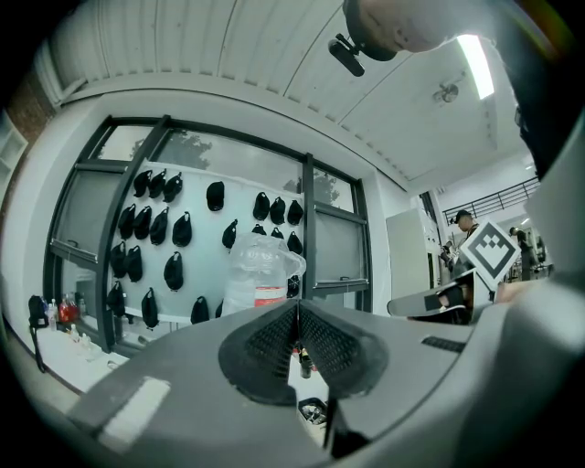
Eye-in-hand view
How far is the bottle at column 260, row 274 from where the picture was taken, in m? Round it. Leave out the unit.
=> 0.5
the depth at the spot at pixel column 324, row 232, in m? Round it. Leave out the unit.
=> 1.4
Find the depth of the spot at pixel column 327, row 280. [m] Round it. Leave out the unit.
=> 1.3
